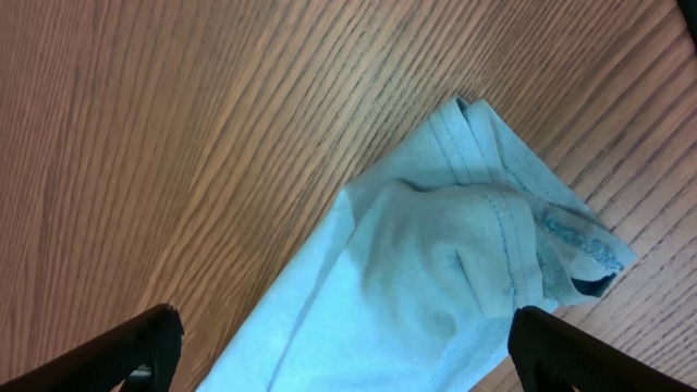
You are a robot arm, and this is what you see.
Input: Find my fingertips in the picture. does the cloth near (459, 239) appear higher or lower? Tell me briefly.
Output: In the picture, the cloth near (459, 239) appears higher than the fingertips.
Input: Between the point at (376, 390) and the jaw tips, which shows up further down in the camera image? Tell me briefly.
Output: The point at (376, 390) is further down in the camera image.
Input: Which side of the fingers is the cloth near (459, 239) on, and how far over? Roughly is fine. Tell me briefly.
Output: Close to 51 mm to the right.
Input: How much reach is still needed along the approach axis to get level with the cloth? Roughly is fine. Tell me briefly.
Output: 65 mm from the fingertips.
